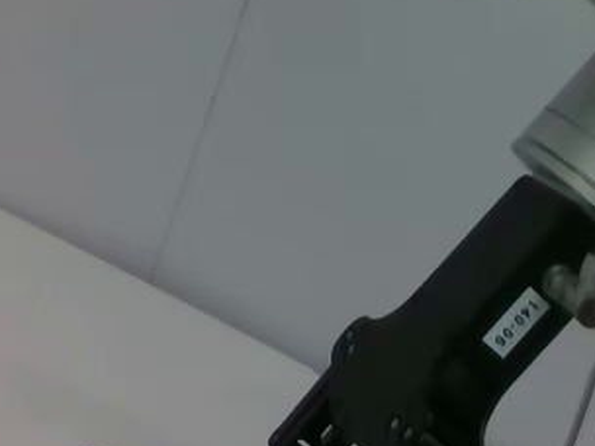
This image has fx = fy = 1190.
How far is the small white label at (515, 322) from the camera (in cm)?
41.3
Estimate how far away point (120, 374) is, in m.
0.755
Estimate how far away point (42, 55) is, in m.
1.130
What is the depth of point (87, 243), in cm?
108.5
